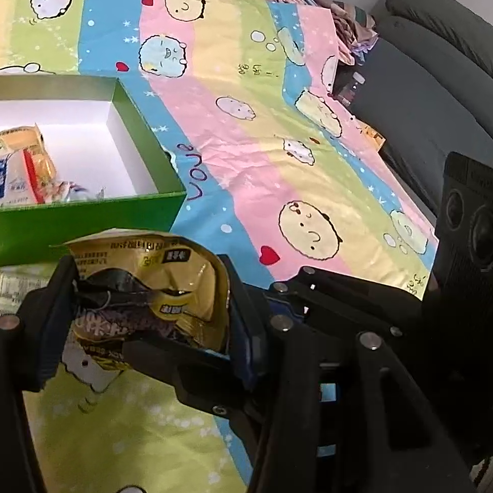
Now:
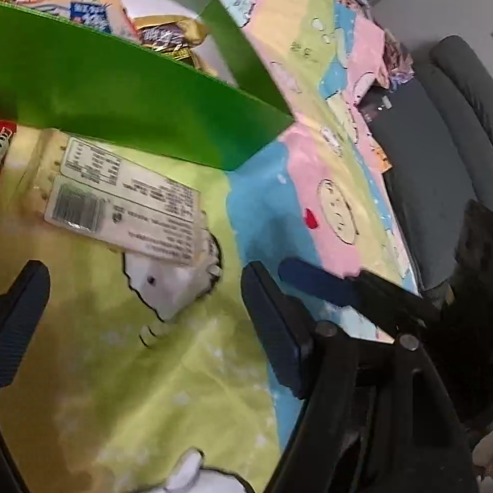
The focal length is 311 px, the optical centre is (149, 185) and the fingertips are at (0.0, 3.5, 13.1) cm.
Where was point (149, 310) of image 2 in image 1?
[84, 385]
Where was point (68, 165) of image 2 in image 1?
[2, 296]
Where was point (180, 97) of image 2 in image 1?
[79, 220]
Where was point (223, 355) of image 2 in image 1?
[162, 410]
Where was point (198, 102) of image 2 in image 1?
[96, 217]
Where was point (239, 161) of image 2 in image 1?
[162, 236]
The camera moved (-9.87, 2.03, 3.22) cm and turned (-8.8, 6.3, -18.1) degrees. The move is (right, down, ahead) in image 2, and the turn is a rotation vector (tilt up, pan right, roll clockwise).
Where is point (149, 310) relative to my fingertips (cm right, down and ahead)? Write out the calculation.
In image 1: (84, 385)
Lens distortion: too large to triangulate
Estimated depth ≈ 15.2 cm
Right of the camera ≈ 0.0 cm
Down from the camera ≈ 6.5 cm
From the fingertips = (right, down, depth) - fingertips = (0.0, 6.5, 15.2) - (0.0, 3.5, 13.1) = (0.0, 3.0, 2.1) cm
Between the fingers? no
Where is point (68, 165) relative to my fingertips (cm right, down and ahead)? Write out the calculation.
In image 1: (2, 296)
Lens distortion: too large to triangulate
Estimated depth ≈ 15.5 cm
Right of the camera = (x - centre x) · depth / focal length = (68 - 149) · 15.5 / 311 = -4.0 cm
Down from the camera = (y - centre y) · depth / focal length = (165 - 185) · 15.5 / 311 = -1.0 cm
From the fingertips = (right, down, depth) - fingertips = (-4.0, -1.0, 15.5) - (0.0, 3.5, 13.1) = (-4.0, -4.5, 2.4) cm
Between the fingers? no
